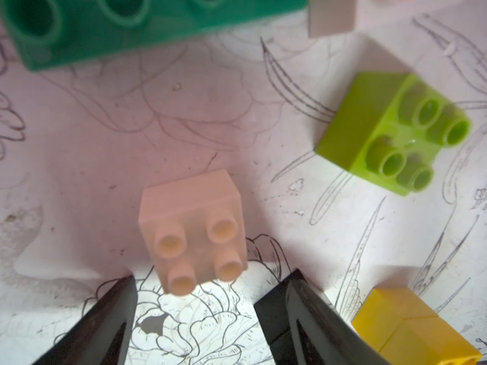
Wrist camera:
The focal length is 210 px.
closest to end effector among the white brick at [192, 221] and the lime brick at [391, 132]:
white brick
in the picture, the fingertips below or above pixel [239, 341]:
above
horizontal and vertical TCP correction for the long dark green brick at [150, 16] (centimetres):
1.3 to the left / 9.5 up
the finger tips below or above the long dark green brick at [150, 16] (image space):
below
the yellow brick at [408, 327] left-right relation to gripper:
right
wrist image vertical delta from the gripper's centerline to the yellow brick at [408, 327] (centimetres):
3.5 down
